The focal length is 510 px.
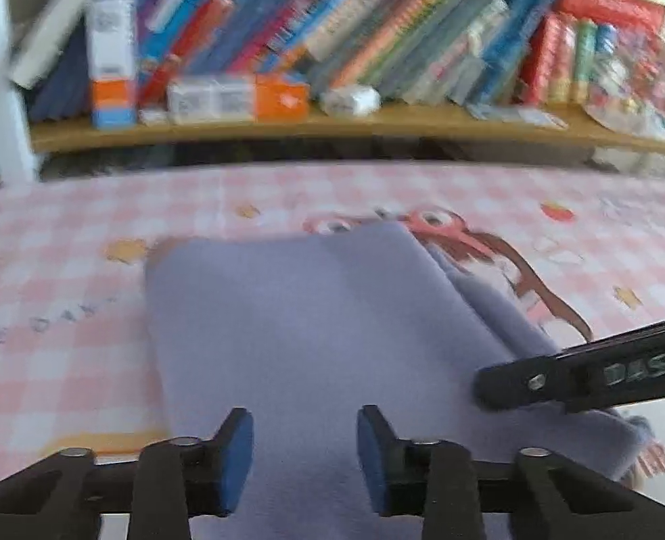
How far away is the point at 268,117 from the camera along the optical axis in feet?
1.729

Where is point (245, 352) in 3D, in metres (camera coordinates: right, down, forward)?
(-0.041, 0.039, 0.234)

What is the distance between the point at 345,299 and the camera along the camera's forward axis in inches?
10.46

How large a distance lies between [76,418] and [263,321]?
0.391 feet

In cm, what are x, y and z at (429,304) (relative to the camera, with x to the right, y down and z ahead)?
(5.0, 1.8, 25.7)

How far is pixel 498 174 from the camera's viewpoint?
0.544 m

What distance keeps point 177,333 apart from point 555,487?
0.203 meters

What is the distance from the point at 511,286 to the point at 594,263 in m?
0.104

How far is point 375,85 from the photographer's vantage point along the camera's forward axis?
58.3 cm

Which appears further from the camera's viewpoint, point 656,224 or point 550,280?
point 656,224

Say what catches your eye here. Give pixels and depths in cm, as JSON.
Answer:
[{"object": "folded lavender cloth", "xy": [321, 330], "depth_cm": 24.7}, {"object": "bookshelf", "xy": [307, 129], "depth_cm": 53.8}]

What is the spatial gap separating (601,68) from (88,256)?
652 mm

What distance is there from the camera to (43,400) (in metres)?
0.249

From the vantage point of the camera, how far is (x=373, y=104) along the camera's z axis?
0.562 metres

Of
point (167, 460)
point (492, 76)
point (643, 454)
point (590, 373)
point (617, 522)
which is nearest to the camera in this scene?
point (617, 522)

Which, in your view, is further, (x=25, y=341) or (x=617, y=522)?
(x=25, y=341)

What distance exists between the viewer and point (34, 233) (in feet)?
1.308

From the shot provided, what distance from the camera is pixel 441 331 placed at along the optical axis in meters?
0.243
